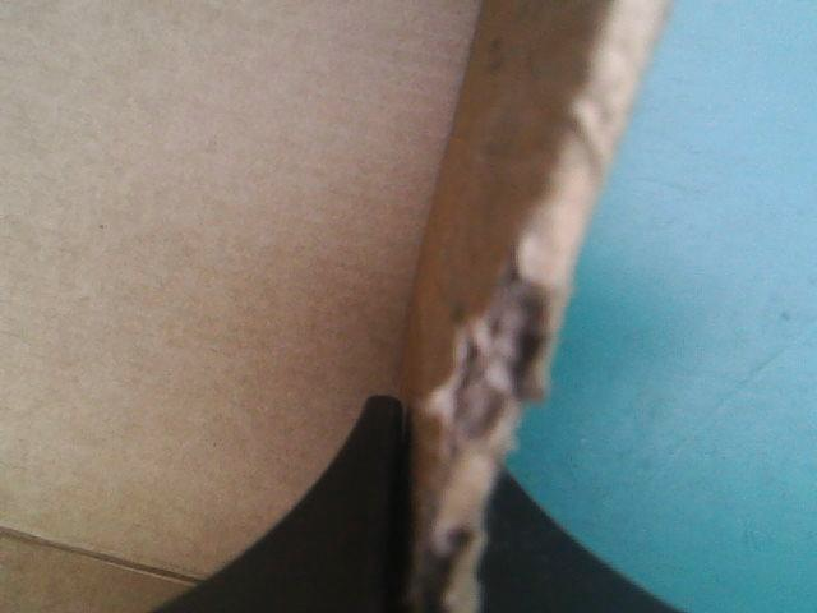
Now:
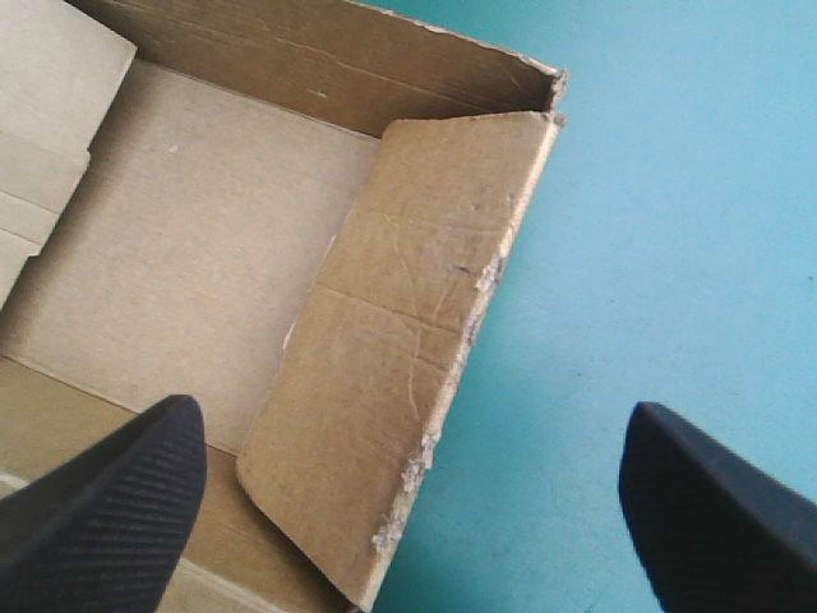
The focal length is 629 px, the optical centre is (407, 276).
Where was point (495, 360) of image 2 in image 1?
[618, 319]
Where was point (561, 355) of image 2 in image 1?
[761, 287]
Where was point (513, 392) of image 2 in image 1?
[664, 375]
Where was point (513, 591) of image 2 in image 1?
out of view
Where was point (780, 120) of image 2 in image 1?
out of view
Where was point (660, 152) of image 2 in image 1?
out of view
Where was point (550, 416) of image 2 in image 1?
[749, 411]
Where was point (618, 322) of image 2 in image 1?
out of view
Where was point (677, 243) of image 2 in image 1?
out of view
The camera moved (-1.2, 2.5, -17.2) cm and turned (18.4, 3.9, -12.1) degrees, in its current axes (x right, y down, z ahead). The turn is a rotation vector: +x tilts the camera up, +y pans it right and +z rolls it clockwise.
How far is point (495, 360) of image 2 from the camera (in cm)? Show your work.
In image 1: (618, 319)
Lens distortion: small
With the camera's turn undone = (618, 319) rotated by (-18.4, -3.9, 12.1) degrees = (551, 573)
Parallax in y = 573 - 360 = 213 px
Pixels from centre = 573 - 276 = 297 px
Depth = (focal length · move down - pixels from centre · move ahead) / parallax = (629 · 2.5 - 297 · (-17.2)) / 213 = (1572.5 - (-5108.4)) / 213 = 6680.9 / 213 = 31.4 cm
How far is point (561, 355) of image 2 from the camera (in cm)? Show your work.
In image 1: (761, 287)
Lens distortion: small
With the camera's turn undone = (761, 287) rotated by (-18.4, -3.9, 12.1) degrees = (699, 567)
Parallax in y = 567 - 355 = 212 px
Pixels from centre = 567 - 276 = 291 px
Depth = (focal length · move down - pixels from centre · move ahead) / parallax = (629 · 2.5 - 291 · (-17.2)) / 212 = (1572.5 - (-5005.2)) / 212 = 6577.7 / 212 = 31.0 cm
